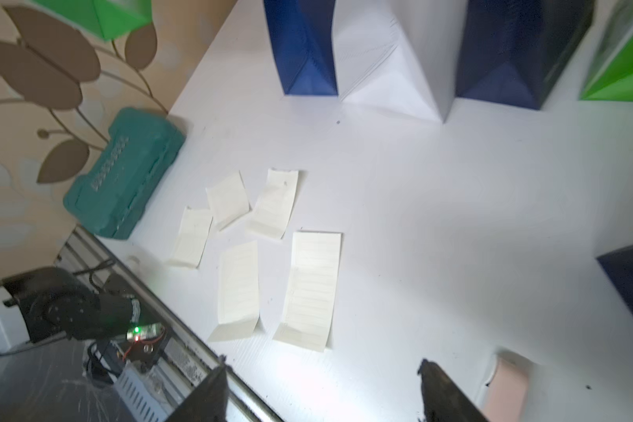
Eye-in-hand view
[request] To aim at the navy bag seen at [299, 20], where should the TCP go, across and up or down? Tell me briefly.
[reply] Shift it 31 mm to the left and 165 mm up.
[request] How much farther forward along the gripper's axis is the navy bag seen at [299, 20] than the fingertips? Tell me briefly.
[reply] Around 370 mm to go.
